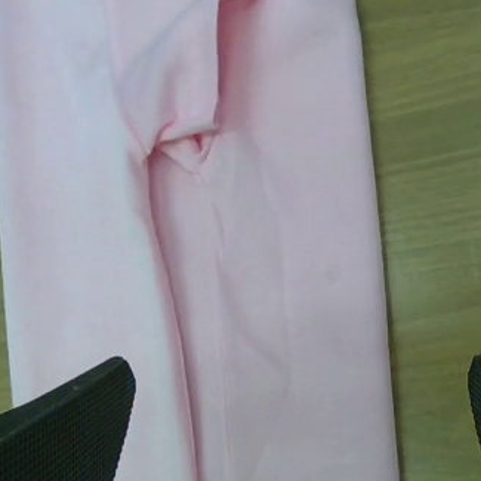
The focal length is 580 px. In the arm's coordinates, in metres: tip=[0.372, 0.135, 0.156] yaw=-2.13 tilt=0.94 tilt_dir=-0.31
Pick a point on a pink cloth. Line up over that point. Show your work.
Pink cloth: pixel (176, 99)
Where the gripper would land: (403, 342)
Error right in the picture ≈ -0.119 m
Error up in the picture ≈ 0.131 m
Picture right, in the arm's axes = (cos(yaw), sin(yaw)) = (cos(-2.13), sin(-2.13)) = (-0.531, -0.848)
Picture up, in the arm's axes = (-sin(yaw), cos(yaw)) = (0.848, -0.531)
Move = error right · picture right + error up · picture up = -0.119 · (-0.531, -0.848) + 0.131 · (0.848, -0.531) = (0.174, 0.031) m
Goal = tip + move = (0.372, 0.135) + (0.174, 0.031) = (0.546, 0.166) m
Length of the move = √(0.174² + 0.031²) = 0.177 m
Lined up to begin with (within 0.02 m)? 0.177 ≥ 0.02, so no
